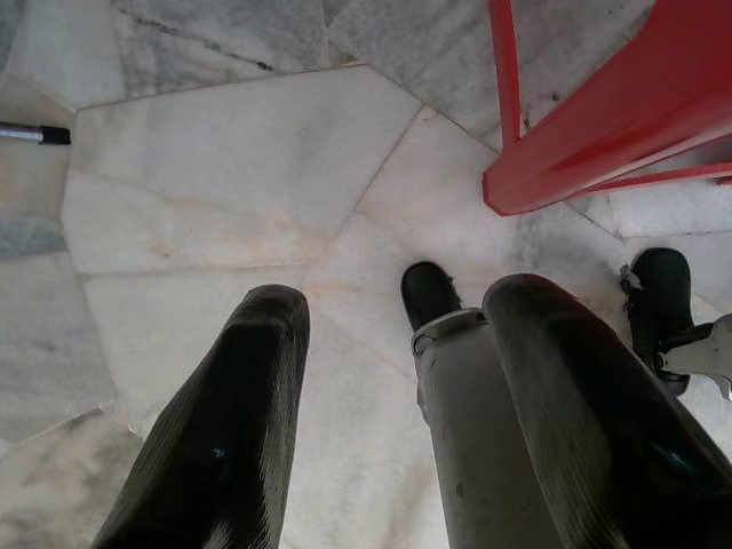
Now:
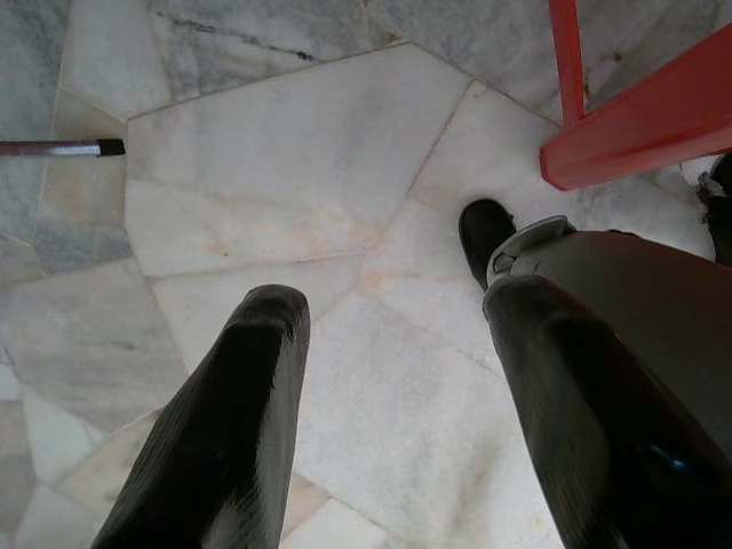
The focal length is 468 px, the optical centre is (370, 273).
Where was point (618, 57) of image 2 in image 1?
[555, 98]
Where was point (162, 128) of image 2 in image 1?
[113, 123]
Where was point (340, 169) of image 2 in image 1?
[290, 179]
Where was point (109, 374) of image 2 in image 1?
[22, 377]
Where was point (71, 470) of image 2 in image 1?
out of view
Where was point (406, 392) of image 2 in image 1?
[341, 410]
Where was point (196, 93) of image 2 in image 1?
[152, 91]
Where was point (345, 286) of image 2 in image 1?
hidden
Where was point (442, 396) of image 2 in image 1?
[376, 415]
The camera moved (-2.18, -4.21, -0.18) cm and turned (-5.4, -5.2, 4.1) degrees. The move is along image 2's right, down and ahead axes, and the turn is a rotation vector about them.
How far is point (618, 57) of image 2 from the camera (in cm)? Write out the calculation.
Match in image 1: (555, 98)
Lens distortion: small
With the camera's turn undone = (555, 98) rotated by (5.4, 5.2, -4.1) degrees = (600, 21)
Parallax in y = 21 − 57 = -36 px
Pixels from centre = 21 − 273 = -252 px
Depth = (focal length × move down − pixels from centre × move ahead) / parallax = (468 × (-4.21) − (-252) × (-0.18)) / (-36) = (-1970.28 − 45.36) / (-36) = -2015.64 / (-36) = 56.0 cm
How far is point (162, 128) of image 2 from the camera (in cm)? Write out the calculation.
Match in image 1: (113, 123)
Lens distortion: small
With the camera's turn undone = (113, 123) rotated by (5.4, 5.2, -4.1) degrees = (147, 98)
Parallax in y = 98 − 128 = -30 px
Pixels from centre = 98 − 273 = -175 px
Depth = (focal length × move down − pixels from centre × move ahead) / parallax = (468 × (-4.21) − (-175) × (-0.18)) / (-30) = (-1970.28 − 31.5) / (-30) = -2001.78 / (-30) = 66.7 cm
